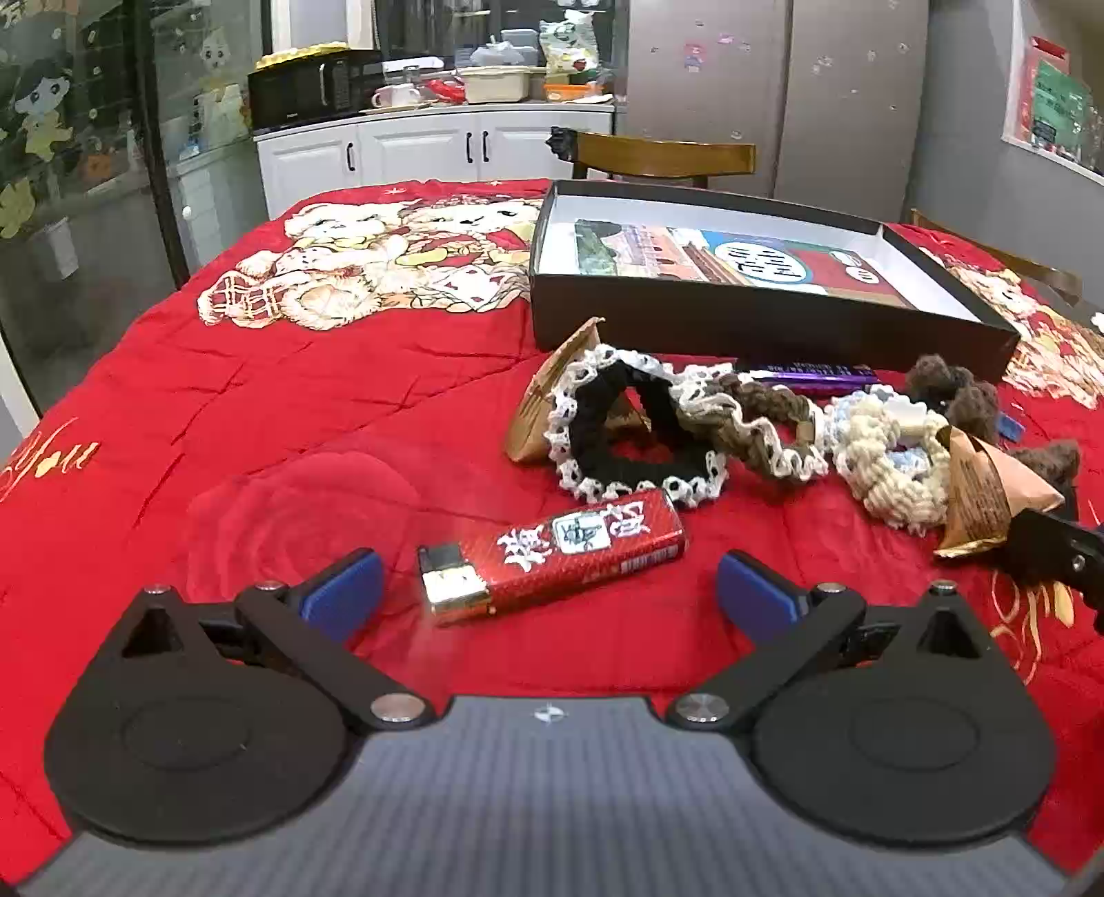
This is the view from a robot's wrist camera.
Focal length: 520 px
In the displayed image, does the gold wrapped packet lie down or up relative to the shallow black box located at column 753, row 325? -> Down.
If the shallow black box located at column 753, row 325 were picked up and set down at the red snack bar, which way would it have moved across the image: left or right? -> Left.
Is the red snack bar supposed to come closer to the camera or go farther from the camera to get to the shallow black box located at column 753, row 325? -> Farther.
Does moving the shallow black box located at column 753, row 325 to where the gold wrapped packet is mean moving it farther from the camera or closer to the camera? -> Closer.
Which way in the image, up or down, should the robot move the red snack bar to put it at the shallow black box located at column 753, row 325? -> Up.
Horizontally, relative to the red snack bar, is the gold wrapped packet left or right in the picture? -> Right.
